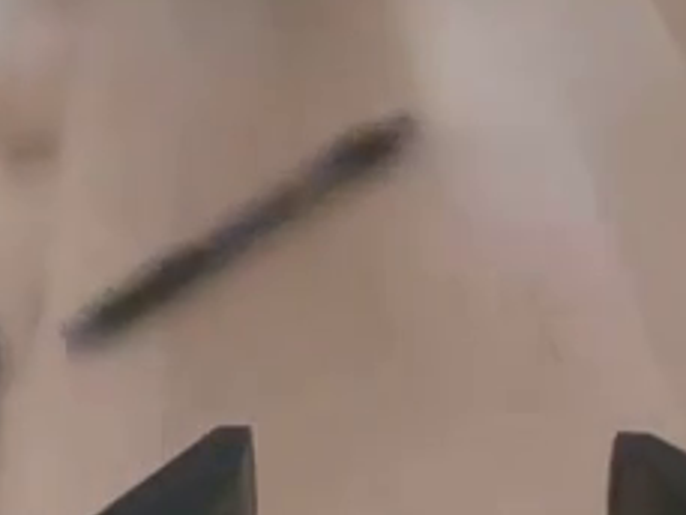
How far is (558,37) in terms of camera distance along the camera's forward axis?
1.179ft

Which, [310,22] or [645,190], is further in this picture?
[310,22]

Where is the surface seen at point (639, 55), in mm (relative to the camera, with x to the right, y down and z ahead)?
(103, -70, 342)

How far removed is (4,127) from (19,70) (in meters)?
0.040

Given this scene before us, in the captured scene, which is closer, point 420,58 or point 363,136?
point 363,136

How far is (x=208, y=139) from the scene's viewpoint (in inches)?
14.53

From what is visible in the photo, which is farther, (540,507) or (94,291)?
(94,291)

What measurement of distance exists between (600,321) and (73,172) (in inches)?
8.28

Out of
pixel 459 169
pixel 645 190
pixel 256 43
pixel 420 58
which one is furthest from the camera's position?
pixel 256 43

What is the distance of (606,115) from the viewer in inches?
12.83

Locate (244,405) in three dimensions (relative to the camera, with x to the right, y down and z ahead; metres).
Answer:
(-0.029, 0.044, 0.283)

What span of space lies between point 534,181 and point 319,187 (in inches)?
2.88

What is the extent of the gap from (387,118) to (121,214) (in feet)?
0.333

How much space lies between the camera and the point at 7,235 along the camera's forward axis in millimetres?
362

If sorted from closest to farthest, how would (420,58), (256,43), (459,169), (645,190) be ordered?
(645,190) < (459,169) < (420,58) < (256,43)

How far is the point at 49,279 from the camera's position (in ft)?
1.112

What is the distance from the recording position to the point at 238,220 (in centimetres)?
32.9

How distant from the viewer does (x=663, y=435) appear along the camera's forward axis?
0.800 feet

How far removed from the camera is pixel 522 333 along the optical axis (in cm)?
27.5

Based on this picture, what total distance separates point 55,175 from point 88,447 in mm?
132

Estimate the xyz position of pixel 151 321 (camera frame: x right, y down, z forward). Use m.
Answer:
(-0.062, 0.021, 0.314)

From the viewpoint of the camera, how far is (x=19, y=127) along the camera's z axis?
0.406 metres

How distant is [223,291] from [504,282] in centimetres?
9.0
